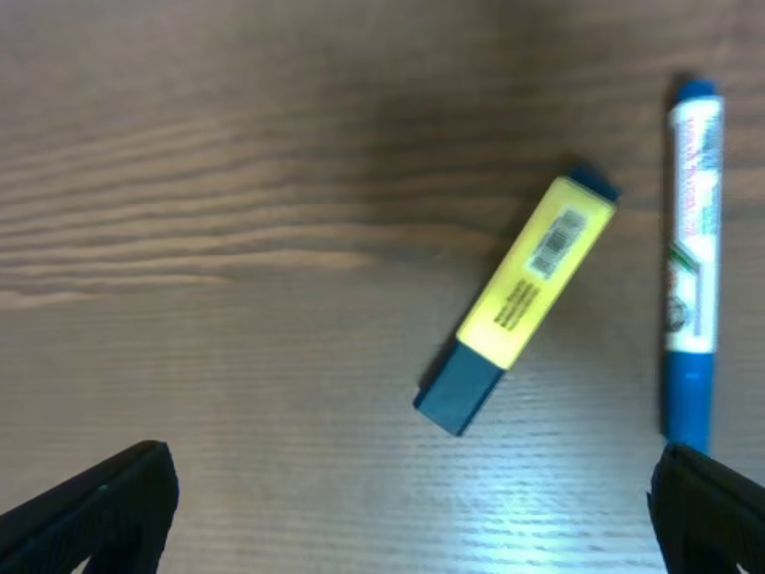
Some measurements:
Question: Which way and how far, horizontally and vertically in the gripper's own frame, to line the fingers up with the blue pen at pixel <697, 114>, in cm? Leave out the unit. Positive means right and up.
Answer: 10.7, 4.6

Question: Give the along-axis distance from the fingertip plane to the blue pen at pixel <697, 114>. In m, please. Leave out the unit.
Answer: 0.127

